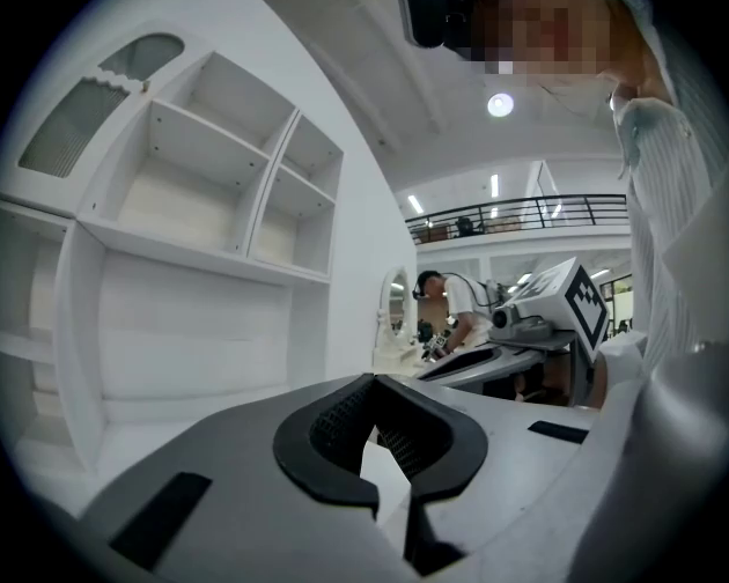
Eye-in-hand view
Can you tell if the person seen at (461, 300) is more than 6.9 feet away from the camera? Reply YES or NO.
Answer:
NO
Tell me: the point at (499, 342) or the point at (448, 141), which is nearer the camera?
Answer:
Should be the point at (499, 342).
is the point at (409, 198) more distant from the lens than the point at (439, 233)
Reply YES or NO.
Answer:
YES
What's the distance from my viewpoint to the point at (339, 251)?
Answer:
The point at (339, 251) sits about 3.3 feet away.
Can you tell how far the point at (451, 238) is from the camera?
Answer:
It's roughly 11.6 feet from the lens.
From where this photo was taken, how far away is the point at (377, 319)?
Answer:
Around 4.4 feet.
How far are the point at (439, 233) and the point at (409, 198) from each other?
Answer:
They're about 5.0 feet apart.
